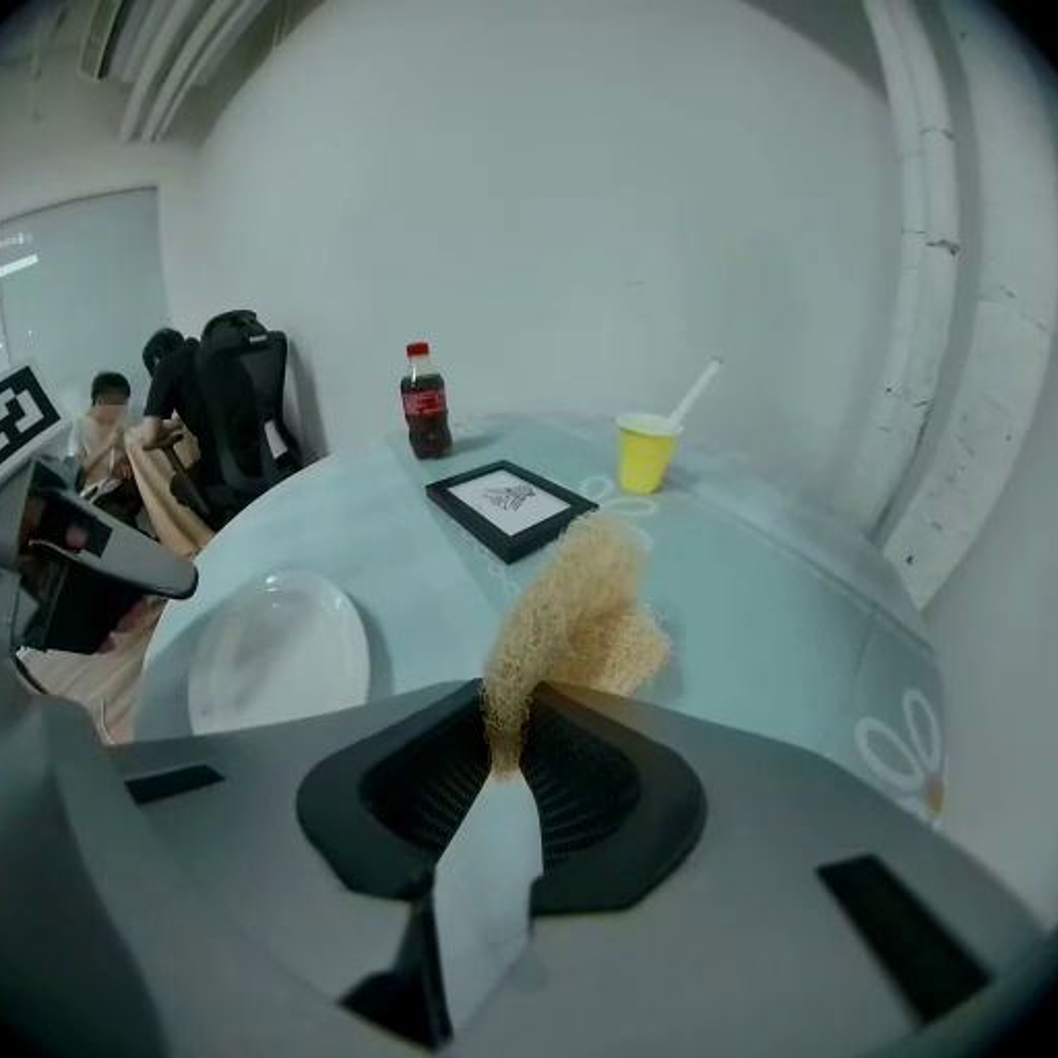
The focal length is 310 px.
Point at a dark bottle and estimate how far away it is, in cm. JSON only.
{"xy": [424, 387], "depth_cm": 38.5}
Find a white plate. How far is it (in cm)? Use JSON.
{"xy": [282, 651], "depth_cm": 17.7}
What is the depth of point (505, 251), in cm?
62.2
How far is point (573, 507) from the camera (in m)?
0.295
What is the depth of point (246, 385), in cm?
100.6
